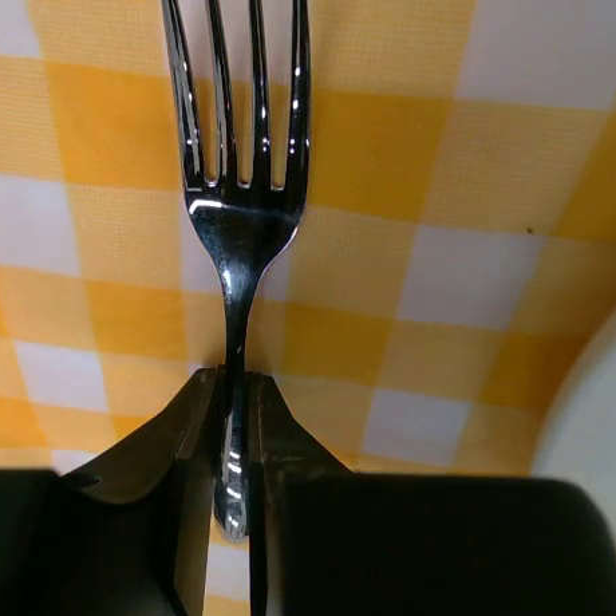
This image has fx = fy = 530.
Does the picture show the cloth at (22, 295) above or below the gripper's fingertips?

Above.

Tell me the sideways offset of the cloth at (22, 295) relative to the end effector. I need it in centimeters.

Left by 5.7 centimeters.

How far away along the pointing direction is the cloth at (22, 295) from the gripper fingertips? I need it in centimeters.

Around 1.4 centimeters.

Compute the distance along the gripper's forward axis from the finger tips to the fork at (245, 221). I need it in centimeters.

Around 0.6 centimeters.

